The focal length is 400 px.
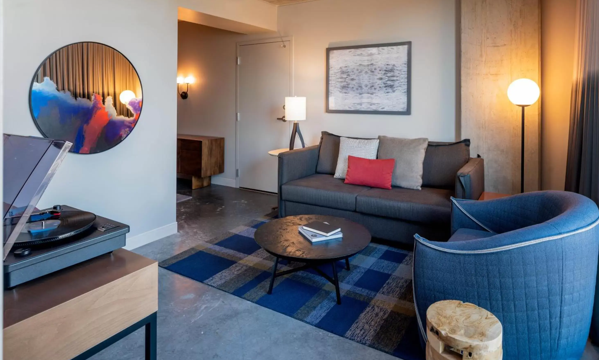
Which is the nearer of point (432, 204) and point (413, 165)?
point (432, 204)

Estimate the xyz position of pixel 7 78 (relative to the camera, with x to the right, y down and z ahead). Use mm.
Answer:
(-1768, -611, 2429)

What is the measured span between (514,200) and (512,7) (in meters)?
2.15

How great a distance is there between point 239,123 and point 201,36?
143 centimetres

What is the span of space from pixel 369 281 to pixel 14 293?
216 cm

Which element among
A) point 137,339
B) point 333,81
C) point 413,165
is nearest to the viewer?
point 137,339

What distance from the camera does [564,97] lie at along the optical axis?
284cm

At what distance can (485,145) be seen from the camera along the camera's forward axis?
374cm

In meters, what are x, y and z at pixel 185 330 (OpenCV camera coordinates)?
(-0.61, 0.80, 2.13)

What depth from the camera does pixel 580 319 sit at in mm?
1575

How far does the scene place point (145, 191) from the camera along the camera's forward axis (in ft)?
11.1

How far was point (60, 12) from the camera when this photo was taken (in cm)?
265

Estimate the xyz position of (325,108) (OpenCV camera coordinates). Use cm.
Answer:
(31, -85, 477)

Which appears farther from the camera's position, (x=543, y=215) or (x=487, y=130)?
(x=487, y=130)

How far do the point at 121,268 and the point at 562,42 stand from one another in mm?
3214

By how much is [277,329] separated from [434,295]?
87 centimetres

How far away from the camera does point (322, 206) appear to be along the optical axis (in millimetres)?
3682

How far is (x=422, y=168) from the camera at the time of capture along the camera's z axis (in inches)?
146

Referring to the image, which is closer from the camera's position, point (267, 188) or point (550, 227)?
point (550, 227)

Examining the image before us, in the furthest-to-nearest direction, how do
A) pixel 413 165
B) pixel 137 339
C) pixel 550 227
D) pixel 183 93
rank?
1. pixel 183 93
2. pixel 413 165
3. pixel 137 339
4. pixel 550 227

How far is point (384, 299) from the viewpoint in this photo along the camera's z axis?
2487mm

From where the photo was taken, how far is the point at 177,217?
4.25m

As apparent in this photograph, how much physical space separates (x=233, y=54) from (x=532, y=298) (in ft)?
15.8
